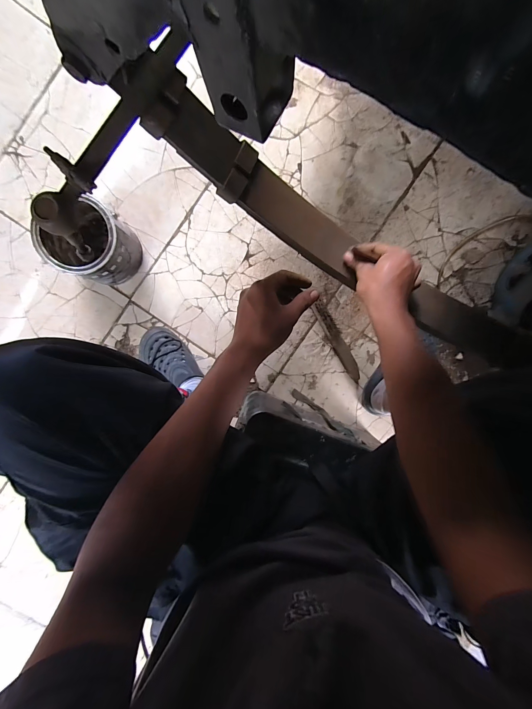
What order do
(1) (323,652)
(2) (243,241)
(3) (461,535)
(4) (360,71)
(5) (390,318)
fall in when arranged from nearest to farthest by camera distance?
(4) (360,71), (1) (323,652), (3) (461,535), (5) (390,318), (2) (243,241)

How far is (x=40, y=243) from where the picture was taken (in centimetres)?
55.2

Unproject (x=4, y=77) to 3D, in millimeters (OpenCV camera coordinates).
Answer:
(-578, -612, 647)

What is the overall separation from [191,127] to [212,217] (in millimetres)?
363

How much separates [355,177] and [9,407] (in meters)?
0.800

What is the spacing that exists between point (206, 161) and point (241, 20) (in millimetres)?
227

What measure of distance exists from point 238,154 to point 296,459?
1.613ft

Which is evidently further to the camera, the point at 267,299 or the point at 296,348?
the point at 296,348

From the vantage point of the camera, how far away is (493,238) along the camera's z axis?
29.35 inches

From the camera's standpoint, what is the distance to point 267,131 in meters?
0.272

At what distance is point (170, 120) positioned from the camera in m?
0.340

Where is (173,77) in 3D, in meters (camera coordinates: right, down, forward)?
(-0.100, -0.301, 0.318)

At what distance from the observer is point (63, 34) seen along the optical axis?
0.253m

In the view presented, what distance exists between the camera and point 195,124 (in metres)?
0.353

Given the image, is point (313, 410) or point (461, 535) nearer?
point (461, 535)

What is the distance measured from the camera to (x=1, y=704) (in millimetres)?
176

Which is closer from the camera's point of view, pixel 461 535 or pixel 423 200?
pixel 461 535

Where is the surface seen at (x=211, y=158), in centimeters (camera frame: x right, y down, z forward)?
(-7.2, -25.6, 38.2)

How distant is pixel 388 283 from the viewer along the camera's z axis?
1.286ft

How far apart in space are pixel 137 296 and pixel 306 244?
45.4 centimetres

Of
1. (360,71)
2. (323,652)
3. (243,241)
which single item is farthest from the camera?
(243,241)

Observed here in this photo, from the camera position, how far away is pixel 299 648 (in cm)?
20.5

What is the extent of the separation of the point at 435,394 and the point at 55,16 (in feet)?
1.620
